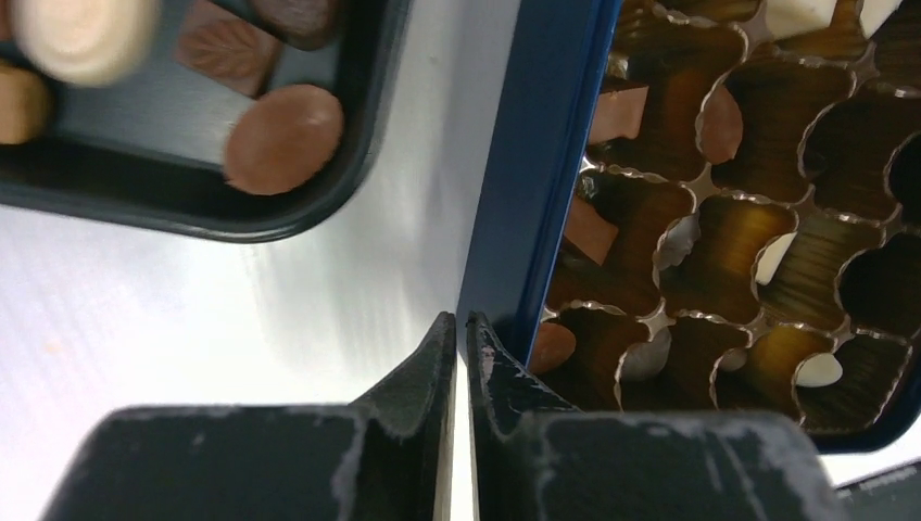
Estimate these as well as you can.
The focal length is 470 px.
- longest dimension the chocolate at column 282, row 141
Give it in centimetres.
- close to 3.7 centimetres
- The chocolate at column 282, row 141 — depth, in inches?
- That's 5.2 inches.
